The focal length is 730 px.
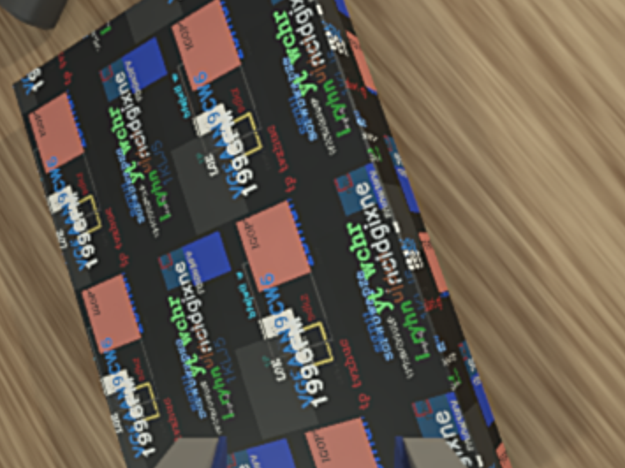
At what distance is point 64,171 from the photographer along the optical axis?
322mm

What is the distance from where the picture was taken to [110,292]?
1.022ft

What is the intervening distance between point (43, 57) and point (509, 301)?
10.30 inches

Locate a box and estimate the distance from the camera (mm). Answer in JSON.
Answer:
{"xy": [256, 248], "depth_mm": 280}

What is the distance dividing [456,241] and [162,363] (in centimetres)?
13.0

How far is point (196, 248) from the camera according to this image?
0.292 metres

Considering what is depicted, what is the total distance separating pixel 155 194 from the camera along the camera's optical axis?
0.986ft

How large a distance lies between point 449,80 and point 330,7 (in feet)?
0.176

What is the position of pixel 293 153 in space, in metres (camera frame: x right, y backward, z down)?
(-0.007, -0.273, -0.030)

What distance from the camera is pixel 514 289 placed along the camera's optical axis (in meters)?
0.274

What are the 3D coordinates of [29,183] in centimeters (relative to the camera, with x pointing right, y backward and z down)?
(-14.8, -37.9, -2.6)

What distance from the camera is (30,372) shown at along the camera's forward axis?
0.380 meters

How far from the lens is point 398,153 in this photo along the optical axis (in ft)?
0.957

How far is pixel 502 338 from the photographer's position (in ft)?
0.904
